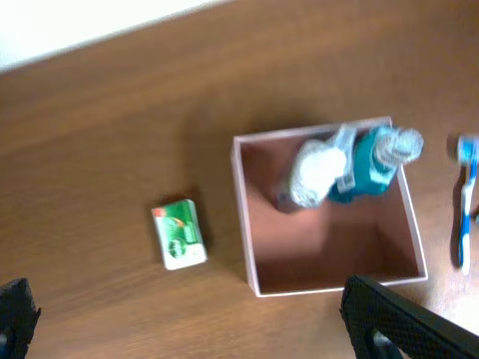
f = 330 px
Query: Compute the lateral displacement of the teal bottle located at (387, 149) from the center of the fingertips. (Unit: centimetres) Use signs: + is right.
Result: +18.7
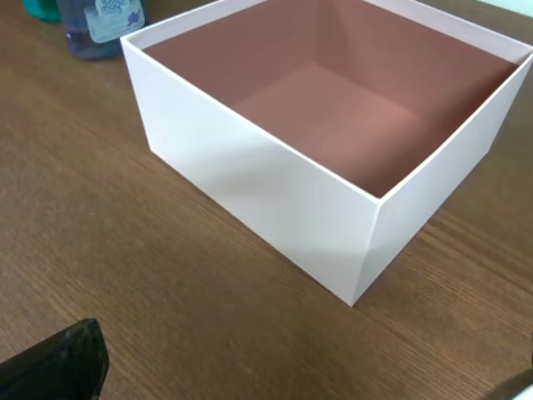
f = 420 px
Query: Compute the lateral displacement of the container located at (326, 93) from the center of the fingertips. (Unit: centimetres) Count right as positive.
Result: +1.4
